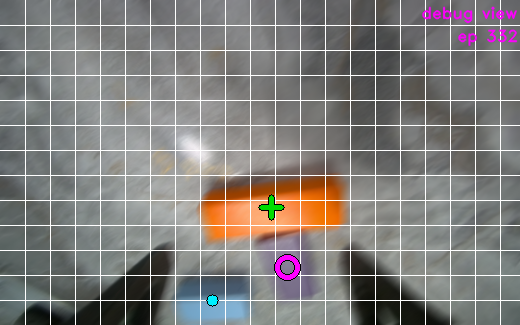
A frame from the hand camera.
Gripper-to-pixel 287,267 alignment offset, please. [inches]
right: 0.9 in, then down: 1.6 in
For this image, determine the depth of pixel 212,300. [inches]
6.0 in
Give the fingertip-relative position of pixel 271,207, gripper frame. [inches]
right: 0.4 in, then up: 0.3 in, then forward: 1.1 in
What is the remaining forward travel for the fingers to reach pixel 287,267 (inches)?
0.9 in
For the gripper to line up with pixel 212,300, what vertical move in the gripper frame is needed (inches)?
down: 3.2 in
